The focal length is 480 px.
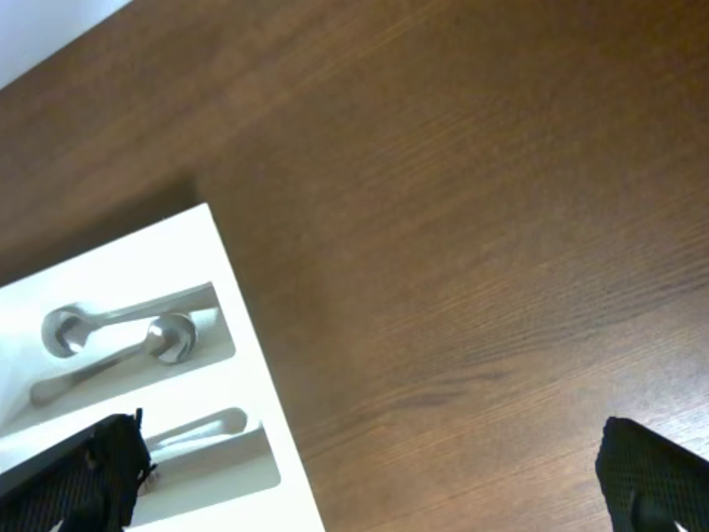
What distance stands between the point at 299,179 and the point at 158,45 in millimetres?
173

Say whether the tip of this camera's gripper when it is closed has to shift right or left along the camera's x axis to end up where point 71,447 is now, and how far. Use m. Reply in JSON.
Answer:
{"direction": "left", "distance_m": 0.047}

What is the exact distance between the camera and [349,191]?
387 millimetres

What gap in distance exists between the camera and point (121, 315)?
415mm

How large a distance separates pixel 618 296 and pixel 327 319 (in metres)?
0.224

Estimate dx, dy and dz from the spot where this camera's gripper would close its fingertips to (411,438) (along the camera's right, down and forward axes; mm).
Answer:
(44, 104, 289)

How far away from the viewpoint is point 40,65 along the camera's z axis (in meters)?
0.436

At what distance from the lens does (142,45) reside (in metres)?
0.417

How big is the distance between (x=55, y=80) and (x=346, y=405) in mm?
387

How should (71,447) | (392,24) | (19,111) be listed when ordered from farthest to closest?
(19,111) > (392,24) > (71,447)

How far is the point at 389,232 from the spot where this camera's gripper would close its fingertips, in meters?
0.295

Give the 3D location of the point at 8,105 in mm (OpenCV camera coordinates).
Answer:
(-318, -148, 444)

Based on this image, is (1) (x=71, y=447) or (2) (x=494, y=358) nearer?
(1) (x=71, y=447)

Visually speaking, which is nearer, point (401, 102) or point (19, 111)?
point (401, 102)

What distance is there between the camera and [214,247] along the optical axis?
0.354 metres

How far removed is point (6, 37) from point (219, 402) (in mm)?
348

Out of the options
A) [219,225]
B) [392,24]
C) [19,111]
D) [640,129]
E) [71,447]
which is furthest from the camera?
[19,111]

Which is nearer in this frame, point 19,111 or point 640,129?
point 640,129

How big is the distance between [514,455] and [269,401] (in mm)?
194

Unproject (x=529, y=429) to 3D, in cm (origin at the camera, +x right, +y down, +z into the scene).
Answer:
(13.6, 12.6, 36.7)

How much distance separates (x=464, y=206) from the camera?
37.0 centimetres

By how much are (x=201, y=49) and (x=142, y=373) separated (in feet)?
0.909

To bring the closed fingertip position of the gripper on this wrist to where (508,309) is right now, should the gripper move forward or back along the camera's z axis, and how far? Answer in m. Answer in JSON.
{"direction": "forward", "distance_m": 0.272}

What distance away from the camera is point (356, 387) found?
0.391 metres

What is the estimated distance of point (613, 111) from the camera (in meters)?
0.348

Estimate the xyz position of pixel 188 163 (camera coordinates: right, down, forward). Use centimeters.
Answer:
(-14.2, -8.8, 41.3)

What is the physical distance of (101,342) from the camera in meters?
0.422
